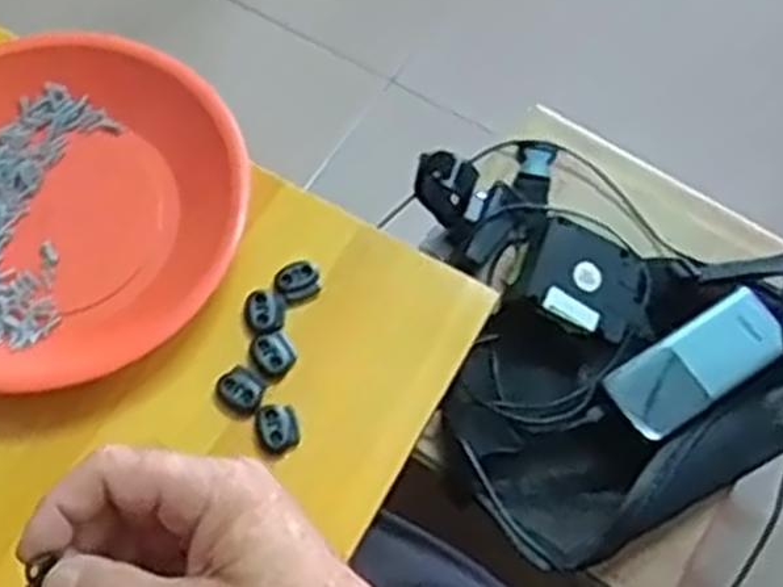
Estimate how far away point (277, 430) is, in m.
0.448
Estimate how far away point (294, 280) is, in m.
0.483
